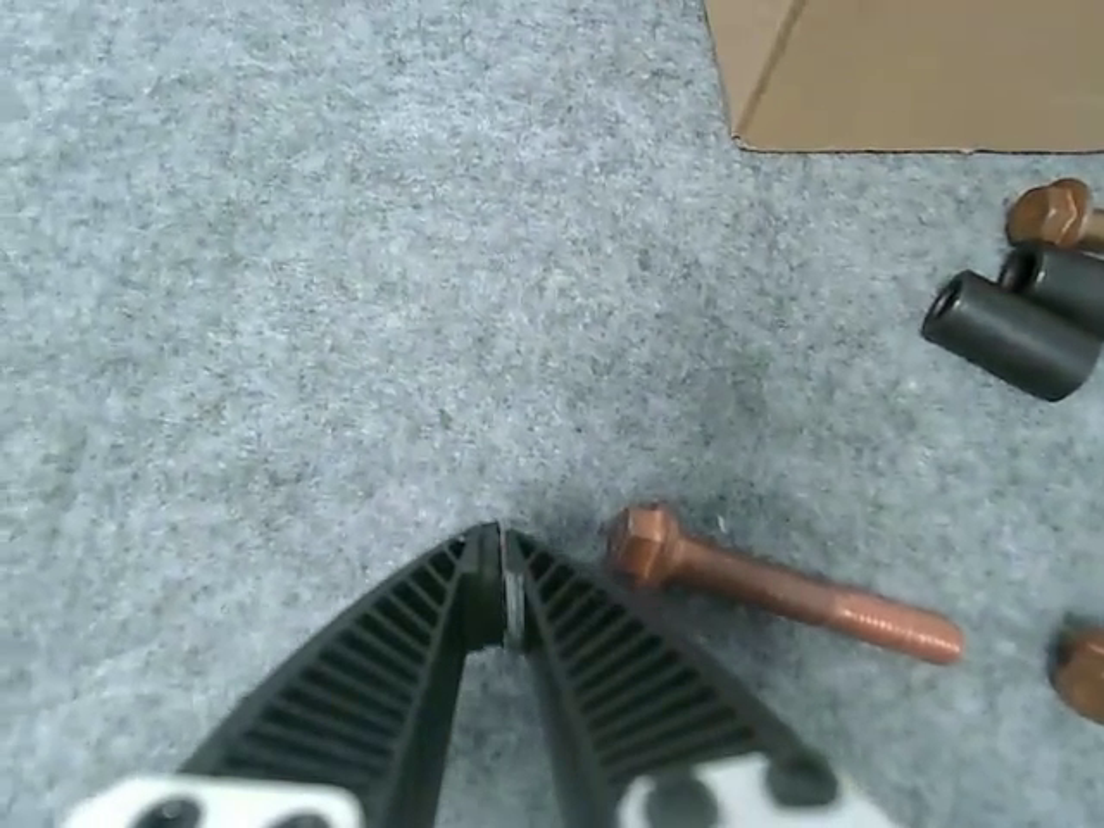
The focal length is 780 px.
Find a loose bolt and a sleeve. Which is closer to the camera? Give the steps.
Loose bolt: at (777, 589), depth ≈ 15.7 cm
Sleeve: at (1009, 333), depth ≈ 18.0 cm
Compare the depths: 15.7 < 18.0
Closer: loose bolt
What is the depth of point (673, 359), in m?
0.18
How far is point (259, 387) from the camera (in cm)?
17.0
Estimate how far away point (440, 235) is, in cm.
19.0
